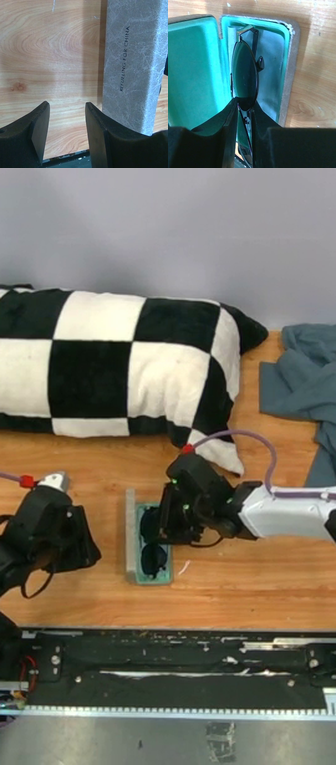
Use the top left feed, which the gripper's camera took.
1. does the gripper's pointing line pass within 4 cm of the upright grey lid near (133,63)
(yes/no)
no
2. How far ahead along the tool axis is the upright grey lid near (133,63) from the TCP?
3.0 cm
